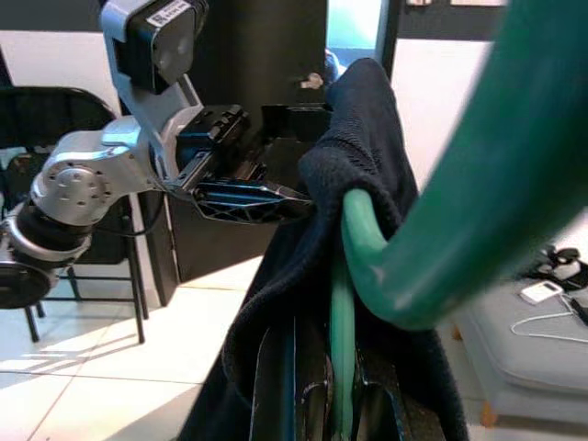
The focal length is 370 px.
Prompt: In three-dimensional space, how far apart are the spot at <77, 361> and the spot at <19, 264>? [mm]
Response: 1172 millimeters

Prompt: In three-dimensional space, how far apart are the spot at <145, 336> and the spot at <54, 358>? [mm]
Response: 296 millimeters

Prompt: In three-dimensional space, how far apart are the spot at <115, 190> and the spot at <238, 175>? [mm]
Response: 124 millimeters

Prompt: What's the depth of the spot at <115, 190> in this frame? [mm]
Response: 300 millimeters

